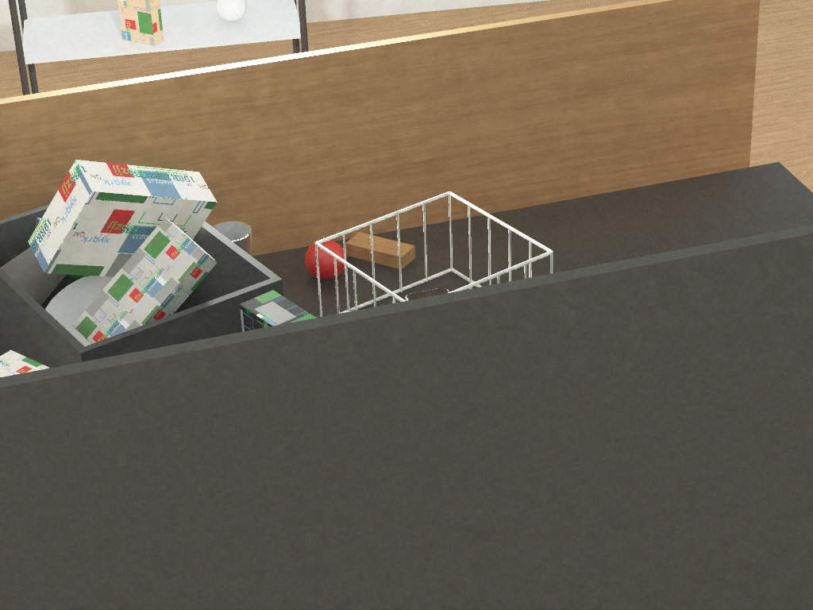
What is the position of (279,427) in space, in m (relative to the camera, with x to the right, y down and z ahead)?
(-0.141, 0.137, 2.082)

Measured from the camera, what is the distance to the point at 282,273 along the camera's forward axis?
116.75 inches

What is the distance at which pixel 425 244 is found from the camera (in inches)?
113.82

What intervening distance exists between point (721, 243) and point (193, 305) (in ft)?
3.000

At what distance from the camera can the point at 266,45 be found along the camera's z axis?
18.471ft

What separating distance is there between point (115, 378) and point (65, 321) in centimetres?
67.9

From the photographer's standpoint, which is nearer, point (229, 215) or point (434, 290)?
point (434, 290)

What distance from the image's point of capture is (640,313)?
215.3 cm

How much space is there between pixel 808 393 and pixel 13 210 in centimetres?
135.4

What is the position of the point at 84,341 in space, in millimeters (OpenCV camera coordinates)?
(-451, 52, 2616)

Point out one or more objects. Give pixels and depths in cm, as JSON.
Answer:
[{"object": "box", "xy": [114, 215], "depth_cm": 252.0}]

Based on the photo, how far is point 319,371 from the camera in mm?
2061

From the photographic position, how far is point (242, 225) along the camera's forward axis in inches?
114.77

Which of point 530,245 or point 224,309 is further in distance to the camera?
point 530,245

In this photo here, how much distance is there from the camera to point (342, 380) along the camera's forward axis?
2076 millimetres

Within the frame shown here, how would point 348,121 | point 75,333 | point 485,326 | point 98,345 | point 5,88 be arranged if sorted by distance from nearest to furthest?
point 485,326 → point 98,345 → point 75,333 → point 348,121 → point 5,88

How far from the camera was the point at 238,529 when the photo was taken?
2.133 meters

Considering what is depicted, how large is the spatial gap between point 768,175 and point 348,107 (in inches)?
28.70
